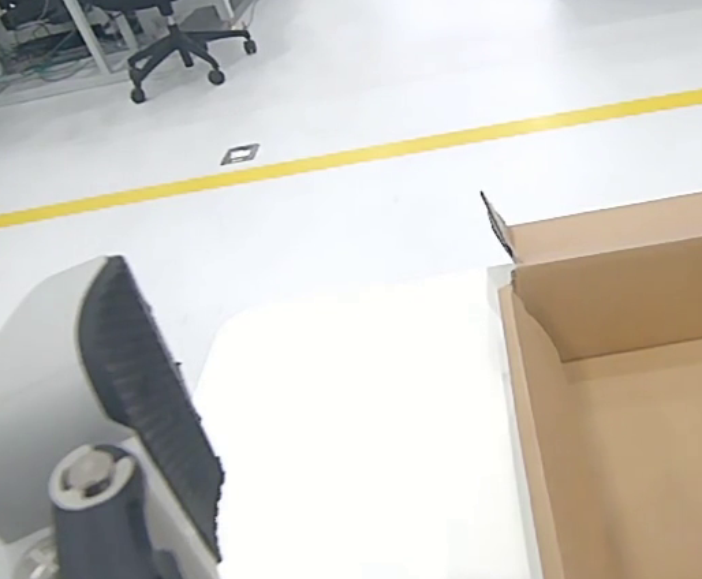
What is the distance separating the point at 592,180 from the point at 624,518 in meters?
1.565

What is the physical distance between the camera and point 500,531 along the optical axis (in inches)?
13.02

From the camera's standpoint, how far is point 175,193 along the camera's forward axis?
229.4 centimetres

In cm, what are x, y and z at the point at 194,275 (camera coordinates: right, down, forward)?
(-42.5, -4.0, 189.8)

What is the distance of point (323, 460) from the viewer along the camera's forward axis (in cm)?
39.8

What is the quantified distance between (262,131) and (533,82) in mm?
998

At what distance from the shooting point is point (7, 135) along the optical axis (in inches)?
124.61

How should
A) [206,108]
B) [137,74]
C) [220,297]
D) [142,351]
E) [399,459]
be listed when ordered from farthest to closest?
[137,74] → [206,108] → [220,297] → [399,459] → [142,351]

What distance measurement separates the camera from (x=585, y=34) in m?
2.395

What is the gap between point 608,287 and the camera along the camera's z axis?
0.367 meters

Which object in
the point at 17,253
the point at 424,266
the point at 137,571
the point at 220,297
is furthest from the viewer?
the point at 17,253

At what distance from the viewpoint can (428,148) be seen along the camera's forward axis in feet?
6.737

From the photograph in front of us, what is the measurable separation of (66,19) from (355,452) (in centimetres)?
405.9

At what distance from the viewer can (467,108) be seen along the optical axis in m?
2.203

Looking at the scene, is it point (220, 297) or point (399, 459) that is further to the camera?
point (220, 297)

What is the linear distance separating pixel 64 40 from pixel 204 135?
1817 mm

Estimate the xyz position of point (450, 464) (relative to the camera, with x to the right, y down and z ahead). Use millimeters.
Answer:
(56, 101, 371)

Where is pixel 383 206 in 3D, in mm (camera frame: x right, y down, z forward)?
(93, -236, 1882)

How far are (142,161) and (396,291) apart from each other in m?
2.260

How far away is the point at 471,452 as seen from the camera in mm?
372

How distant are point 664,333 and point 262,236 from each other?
1.645 meters

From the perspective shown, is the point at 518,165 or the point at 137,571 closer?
the point at 137,571

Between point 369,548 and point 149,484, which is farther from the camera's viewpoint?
point 369,548
